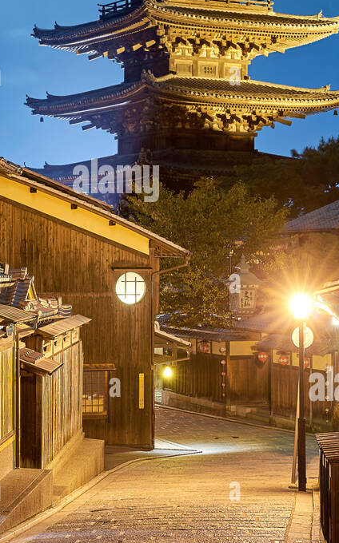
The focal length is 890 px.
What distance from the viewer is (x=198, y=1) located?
4661 centimetres

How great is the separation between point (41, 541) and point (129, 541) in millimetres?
1162

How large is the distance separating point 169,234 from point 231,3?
16.1 meters

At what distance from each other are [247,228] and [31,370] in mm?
23990

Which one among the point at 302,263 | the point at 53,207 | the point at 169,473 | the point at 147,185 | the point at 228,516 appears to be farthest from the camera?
the point at 147,185

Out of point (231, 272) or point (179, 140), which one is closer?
point (231, 272)

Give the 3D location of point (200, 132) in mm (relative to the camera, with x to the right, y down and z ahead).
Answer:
(1657, -7516, 47475)

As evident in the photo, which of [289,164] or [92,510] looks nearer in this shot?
[92,510]

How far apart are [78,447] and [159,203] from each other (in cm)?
2056

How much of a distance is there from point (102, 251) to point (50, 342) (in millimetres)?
7607

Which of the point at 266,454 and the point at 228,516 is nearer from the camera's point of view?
the point at 228,516

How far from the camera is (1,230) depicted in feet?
84.7

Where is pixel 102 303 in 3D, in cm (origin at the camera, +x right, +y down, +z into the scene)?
(-197, 94, 2605)

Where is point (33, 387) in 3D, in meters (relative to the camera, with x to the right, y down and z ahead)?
(-2.59, 2.20, 16.82)

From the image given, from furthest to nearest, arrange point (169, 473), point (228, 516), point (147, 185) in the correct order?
1. point (147, 185)
2. point (169, 473)
3. point (228, 516)

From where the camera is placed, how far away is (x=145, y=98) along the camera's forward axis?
151 ft

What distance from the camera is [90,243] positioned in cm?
2605

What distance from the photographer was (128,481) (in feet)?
64.1

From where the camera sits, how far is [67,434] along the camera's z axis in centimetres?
2066

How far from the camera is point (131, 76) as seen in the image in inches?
1989

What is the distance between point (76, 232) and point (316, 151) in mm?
26789

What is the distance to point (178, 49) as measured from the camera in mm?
47291

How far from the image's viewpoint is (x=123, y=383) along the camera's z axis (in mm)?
26261
